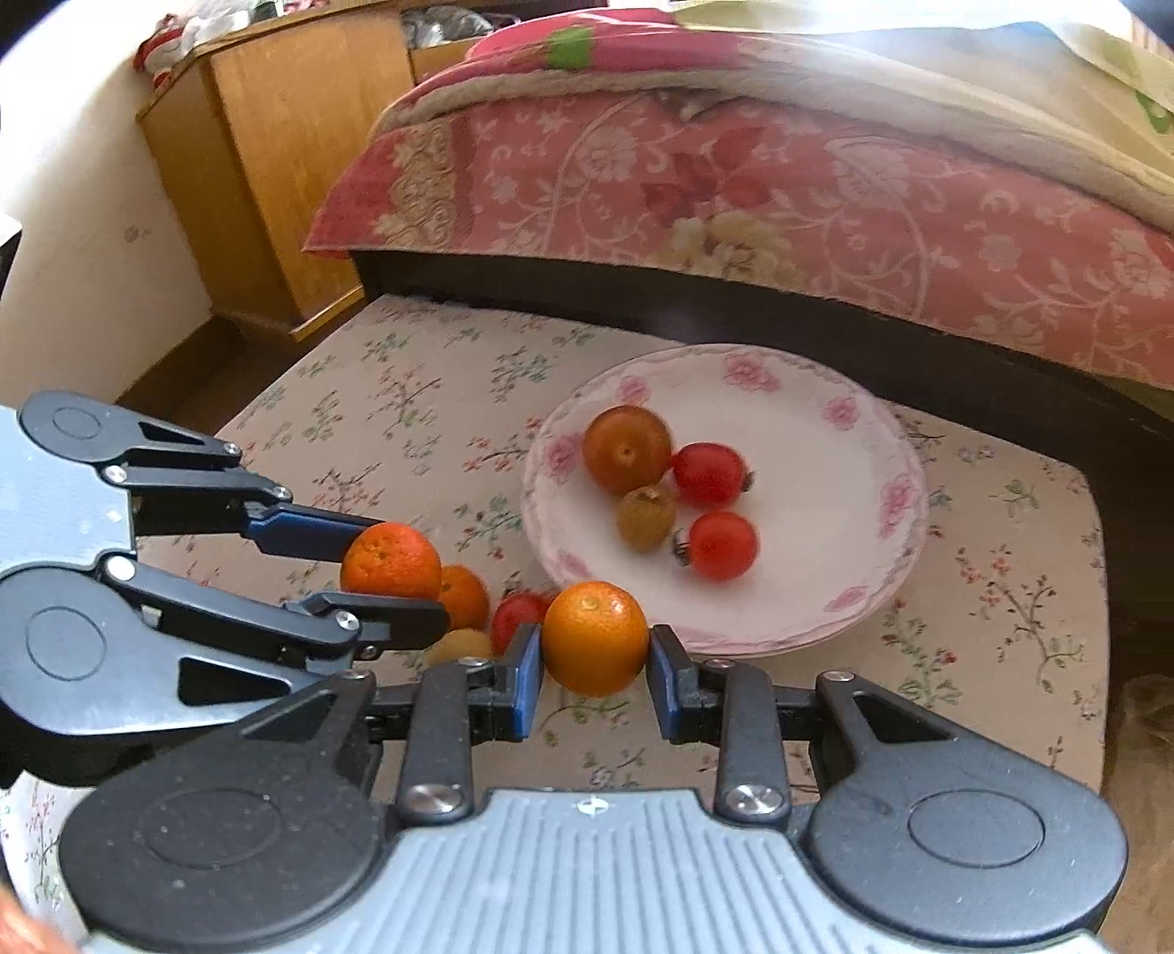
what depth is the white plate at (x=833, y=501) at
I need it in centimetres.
23.8
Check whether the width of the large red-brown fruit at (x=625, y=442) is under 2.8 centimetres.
No.
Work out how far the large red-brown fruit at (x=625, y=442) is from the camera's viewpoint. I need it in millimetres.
237
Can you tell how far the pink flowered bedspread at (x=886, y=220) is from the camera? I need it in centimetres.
23.0
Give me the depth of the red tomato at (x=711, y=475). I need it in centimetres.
23.5
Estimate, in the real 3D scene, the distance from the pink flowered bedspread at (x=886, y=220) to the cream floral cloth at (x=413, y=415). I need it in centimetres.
30.6
